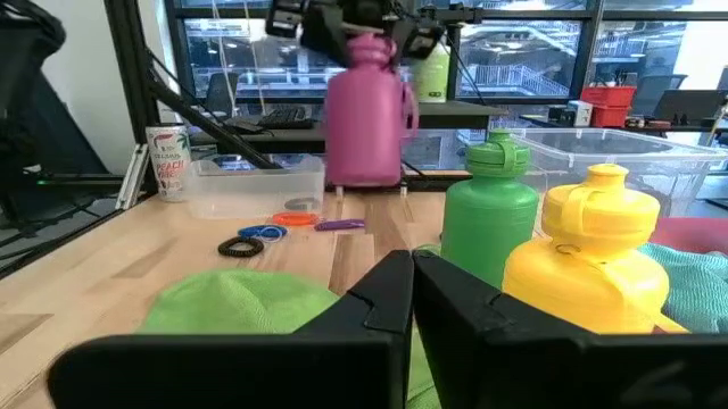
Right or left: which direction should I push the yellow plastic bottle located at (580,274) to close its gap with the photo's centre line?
left
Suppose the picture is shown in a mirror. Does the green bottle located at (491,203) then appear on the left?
yes
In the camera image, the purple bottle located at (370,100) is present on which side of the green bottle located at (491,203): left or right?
left
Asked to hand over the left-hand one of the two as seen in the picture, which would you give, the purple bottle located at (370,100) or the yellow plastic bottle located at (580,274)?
the purple bottle
